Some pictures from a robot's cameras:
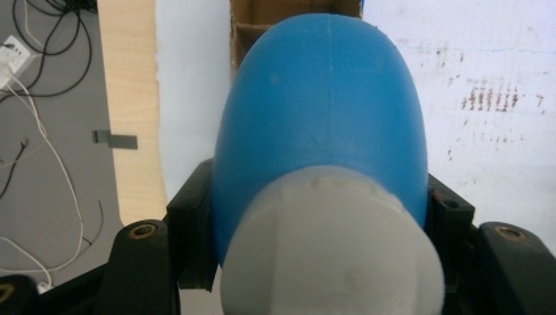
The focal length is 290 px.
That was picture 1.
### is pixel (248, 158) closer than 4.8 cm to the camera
No

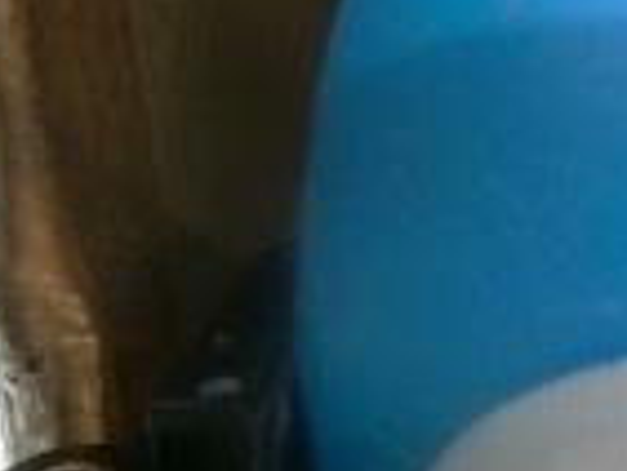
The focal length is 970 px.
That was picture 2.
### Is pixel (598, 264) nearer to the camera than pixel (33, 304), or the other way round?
Pixel (598, 264) is in front.

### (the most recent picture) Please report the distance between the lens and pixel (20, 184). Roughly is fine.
Maybe 9 cm.

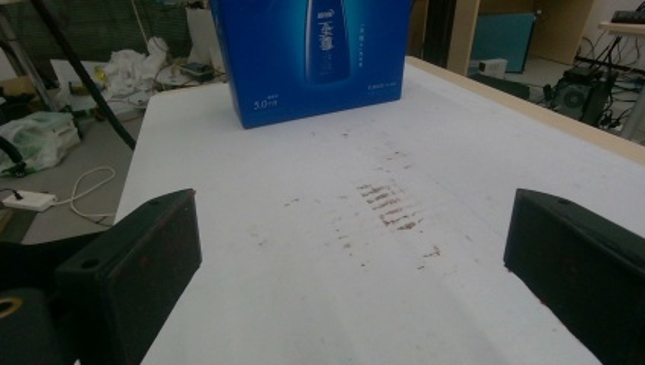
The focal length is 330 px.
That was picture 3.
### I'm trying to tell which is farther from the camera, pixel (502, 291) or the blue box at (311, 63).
Probably the blue box at (311, 63).

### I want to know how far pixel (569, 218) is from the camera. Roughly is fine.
8 cm or so.

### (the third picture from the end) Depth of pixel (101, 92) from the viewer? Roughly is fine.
Depth: 115 cm.

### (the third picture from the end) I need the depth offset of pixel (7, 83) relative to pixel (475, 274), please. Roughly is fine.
109 cm behind.

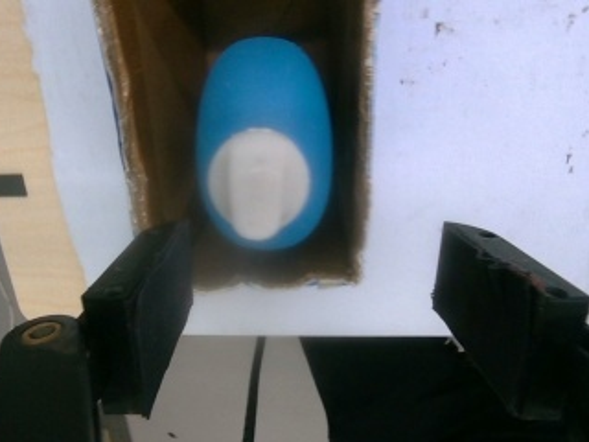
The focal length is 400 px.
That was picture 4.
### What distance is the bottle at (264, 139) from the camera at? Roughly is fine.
About 15 cm.

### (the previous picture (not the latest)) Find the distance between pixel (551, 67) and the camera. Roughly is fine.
It's about 280 cm away.

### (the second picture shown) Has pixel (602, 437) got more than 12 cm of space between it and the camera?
No

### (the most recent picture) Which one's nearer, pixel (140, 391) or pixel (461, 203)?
Pixel (140, 391) sits closer.

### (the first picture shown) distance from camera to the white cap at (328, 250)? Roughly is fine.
Approximately 5 cm.

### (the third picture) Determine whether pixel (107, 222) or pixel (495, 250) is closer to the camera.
Pixel (495, 250), it seems.

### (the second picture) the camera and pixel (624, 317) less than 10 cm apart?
Yes

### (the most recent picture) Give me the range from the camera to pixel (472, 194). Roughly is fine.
It's 33 cm away.

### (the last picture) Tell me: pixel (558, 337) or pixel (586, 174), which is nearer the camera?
Pixel (558, 337) is in front.

